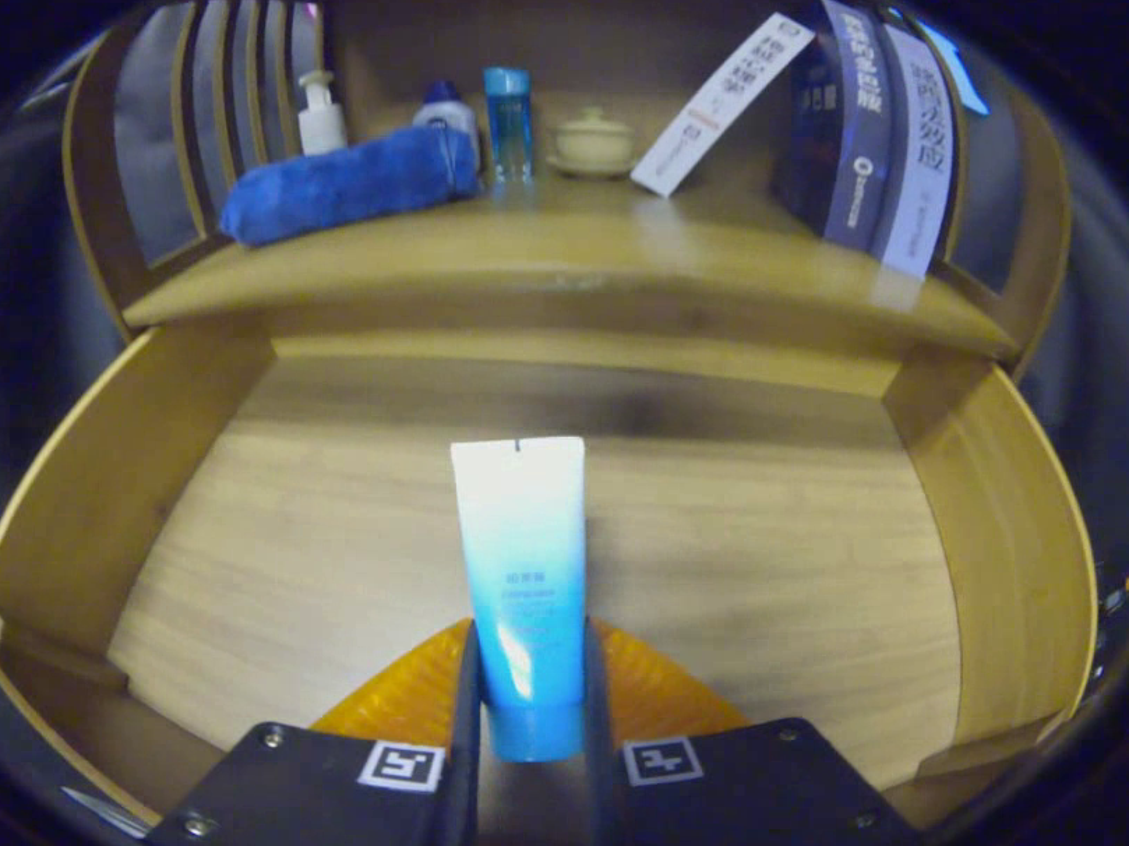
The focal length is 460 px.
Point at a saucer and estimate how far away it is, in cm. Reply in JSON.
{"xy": [595, 171], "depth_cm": 31.7}
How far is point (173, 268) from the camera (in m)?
0.213
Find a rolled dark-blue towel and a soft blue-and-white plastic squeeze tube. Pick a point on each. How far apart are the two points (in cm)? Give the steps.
Rolled dark-blue towel: pixel (348, 182), depth ≈ 21.2 cm
Soft blue-and-white plastic squeeze tube: pixel (521, 571), depth ≈ 12.1 cm
Gap across the image ≈ 25.2 cm
Depth gap = 21.2 − 12.1 = 9.1 cm
Distance = √(gap across the image² + depth gap²) = √(25.2² + 9.1²) = 26.8 cm
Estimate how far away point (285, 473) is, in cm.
25.6
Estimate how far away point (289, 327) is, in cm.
31.1
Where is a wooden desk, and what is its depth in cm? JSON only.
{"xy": [579, 264], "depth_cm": 16.3}
